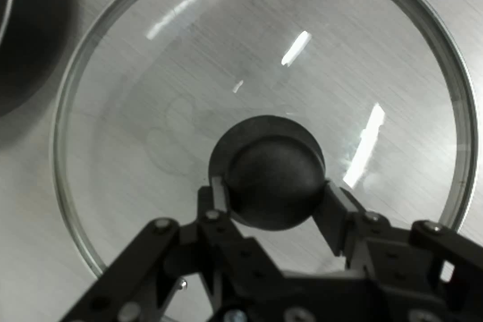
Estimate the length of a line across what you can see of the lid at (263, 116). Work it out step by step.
Actual size ≈ 23.8 cm
Edge pixels: (53, 144), (471, 90)
Size in the image = √((471 − 53)² + (144 − 90)²) = 421 px
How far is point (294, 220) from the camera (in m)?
0.155
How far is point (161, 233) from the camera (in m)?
0.113
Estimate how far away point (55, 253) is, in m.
0.343
